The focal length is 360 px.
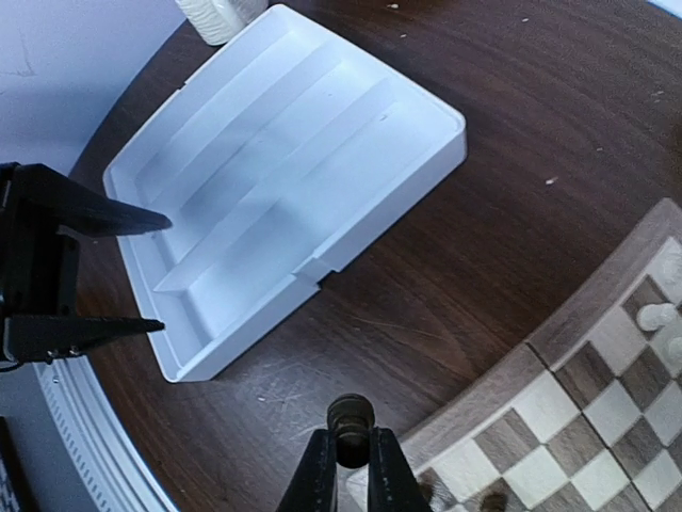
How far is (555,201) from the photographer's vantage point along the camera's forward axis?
22.4 cm

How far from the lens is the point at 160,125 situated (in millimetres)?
351

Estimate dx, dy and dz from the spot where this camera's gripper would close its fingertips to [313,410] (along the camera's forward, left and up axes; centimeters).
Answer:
(14.9, 2.5, -5.7)

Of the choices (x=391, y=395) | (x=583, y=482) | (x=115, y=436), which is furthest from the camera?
(x=115, y=436)

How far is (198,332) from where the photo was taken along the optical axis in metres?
0.28

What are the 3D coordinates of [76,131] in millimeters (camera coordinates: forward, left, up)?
(465, 452, 203)

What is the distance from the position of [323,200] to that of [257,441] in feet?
0.64

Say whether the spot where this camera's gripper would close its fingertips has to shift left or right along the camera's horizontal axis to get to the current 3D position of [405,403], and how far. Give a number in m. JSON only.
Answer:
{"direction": "right", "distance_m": 0.037}

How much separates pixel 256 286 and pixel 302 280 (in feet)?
0.20

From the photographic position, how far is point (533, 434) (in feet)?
0.56

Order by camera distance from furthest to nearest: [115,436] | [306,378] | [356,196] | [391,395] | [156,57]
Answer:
[156,57] → [115,436] → [356,196] → [306,378] → [391,395]

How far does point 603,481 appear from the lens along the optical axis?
144 mm

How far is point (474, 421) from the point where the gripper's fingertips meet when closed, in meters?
0.12

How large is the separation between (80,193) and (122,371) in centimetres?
25.4

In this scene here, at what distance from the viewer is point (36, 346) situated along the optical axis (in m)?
0.12

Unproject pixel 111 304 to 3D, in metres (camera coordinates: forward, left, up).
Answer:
(0.343, 0.262, -0.057)

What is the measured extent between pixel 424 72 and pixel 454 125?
0.10 meters

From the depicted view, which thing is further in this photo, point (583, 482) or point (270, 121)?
point (270, 121)

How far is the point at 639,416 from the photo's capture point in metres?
0.15

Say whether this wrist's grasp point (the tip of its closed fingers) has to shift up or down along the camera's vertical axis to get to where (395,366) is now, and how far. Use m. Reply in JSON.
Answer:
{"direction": "down", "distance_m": 0.021}

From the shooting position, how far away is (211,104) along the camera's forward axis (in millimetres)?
364

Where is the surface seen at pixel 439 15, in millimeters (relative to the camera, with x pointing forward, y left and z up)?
(302, -94, 239)

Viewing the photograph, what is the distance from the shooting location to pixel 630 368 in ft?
0.52

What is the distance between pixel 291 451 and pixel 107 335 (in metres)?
0.16

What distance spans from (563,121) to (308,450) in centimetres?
28.1

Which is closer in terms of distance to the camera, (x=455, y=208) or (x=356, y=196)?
(x=455, y=208)
